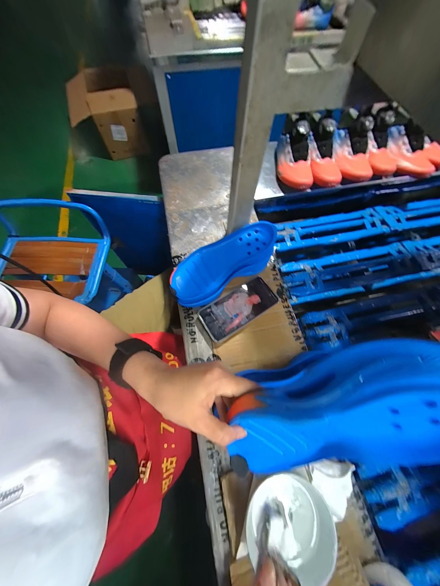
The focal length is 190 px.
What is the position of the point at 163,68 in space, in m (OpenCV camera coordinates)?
(-0.274, -1.085, 0.939)

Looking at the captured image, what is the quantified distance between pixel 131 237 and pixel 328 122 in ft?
2.505

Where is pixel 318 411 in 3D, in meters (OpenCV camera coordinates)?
(0.064, 0.078, 0.128)

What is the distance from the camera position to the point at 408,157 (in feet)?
1.818

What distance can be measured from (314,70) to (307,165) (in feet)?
1.091

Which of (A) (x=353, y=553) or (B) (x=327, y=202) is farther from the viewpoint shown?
(B) (x=327, y=202)

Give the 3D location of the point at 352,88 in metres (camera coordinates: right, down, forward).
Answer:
(0.163, -0.252, 0.240)

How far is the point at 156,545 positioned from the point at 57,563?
102.0 cm

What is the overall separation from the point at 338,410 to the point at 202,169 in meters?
0.663

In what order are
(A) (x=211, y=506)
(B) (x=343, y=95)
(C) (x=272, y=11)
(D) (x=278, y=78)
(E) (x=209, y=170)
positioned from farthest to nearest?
(E) (x=209, y=170)
(A) (x=211, y=506)
(B) (x=343, y=95)
(D) (x=278, y=78)
(C) (x=272, y=11)

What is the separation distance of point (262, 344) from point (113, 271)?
0.652m

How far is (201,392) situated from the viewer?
196mm

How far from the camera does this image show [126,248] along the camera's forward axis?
0.909 m

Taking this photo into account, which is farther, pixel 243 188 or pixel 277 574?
pixel 243 188

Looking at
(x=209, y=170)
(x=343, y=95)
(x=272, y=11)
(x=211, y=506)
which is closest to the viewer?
(x=272, y=11)

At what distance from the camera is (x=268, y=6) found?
0.170 m

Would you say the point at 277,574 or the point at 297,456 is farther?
the point at 297,456

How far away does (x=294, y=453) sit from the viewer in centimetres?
20.2

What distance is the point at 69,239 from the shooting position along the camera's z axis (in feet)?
2.421

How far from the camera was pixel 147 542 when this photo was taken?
0.763 metres

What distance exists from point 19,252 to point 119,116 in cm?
156.2

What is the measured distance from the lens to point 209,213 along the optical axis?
1.732 feet

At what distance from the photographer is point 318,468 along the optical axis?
11.39 inches
